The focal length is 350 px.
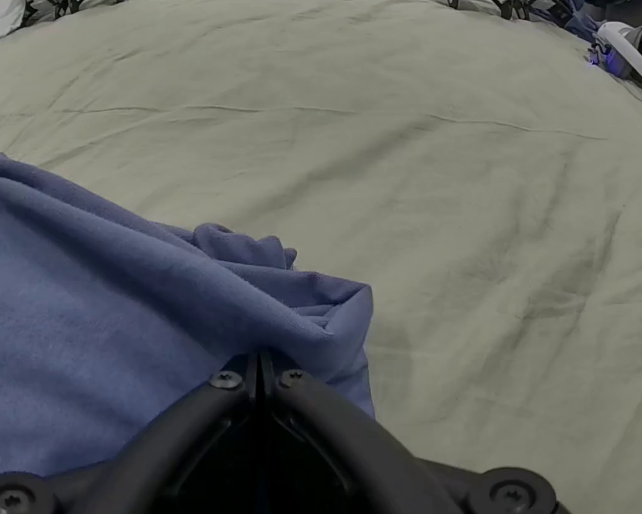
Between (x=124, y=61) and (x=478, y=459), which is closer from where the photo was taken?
(x=478, y=459)

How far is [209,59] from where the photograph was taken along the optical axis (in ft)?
0.996

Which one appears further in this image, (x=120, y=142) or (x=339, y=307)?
(x=120, y=142)

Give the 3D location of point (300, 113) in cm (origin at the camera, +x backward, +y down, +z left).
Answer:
(-24.5, -10.5, 1.4)

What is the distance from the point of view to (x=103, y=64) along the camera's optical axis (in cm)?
30.3

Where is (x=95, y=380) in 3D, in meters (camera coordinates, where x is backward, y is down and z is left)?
(-0.083, 0.038, 0.062)

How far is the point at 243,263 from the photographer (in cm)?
13.0

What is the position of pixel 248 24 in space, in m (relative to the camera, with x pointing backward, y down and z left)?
(-0.382, -0.300, 0.087)

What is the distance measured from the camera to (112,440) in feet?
0.259

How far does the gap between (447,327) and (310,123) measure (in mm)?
165

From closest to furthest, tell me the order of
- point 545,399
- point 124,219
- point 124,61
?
point 124,219 → point 545,399 → point 124,61

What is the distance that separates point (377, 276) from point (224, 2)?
1.830ft

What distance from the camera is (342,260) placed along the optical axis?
0.168 metres

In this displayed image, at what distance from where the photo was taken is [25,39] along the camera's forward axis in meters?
0.421

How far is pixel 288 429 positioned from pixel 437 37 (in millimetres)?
480

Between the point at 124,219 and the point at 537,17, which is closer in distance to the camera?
the point at 124,219

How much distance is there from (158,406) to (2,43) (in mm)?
840

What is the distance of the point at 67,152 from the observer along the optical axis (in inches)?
7.99

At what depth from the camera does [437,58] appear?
1.111ft

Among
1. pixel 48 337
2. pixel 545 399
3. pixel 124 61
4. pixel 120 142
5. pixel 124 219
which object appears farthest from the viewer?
pixel 124 61

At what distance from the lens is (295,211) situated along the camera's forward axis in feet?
0.607

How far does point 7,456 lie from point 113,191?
0.532ft

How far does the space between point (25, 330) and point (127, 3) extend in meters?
0.789
